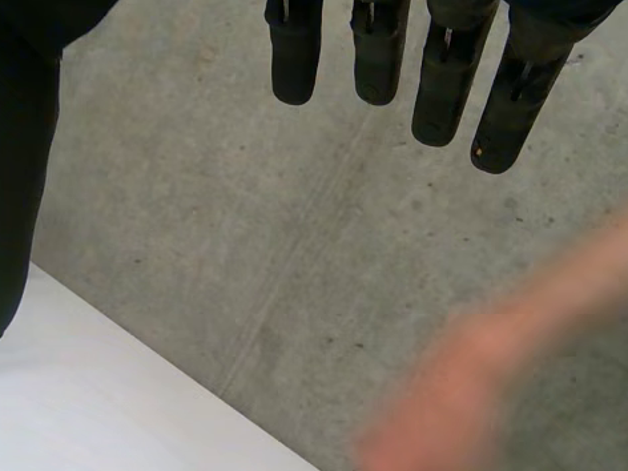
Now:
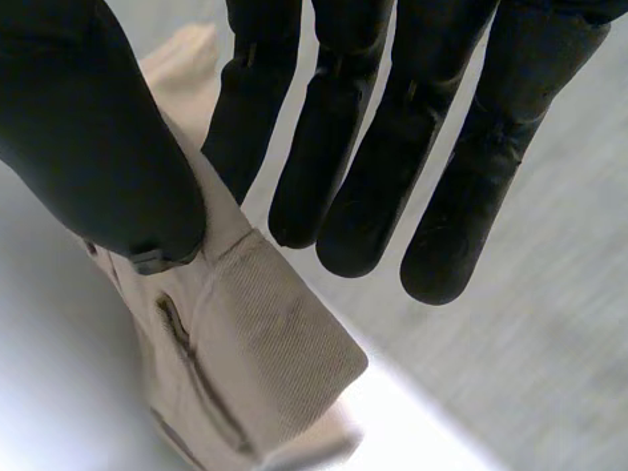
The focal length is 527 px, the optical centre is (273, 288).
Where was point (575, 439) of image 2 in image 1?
out of view
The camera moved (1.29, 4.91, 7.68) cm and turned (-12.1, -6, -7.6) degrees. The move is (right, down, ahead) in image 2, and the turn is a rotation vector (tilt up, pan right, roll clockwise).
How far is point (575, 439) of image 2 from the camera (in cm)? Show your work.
Same point in image 1: out of view, so can't triangulate
Depth ≈ 53.6 cm
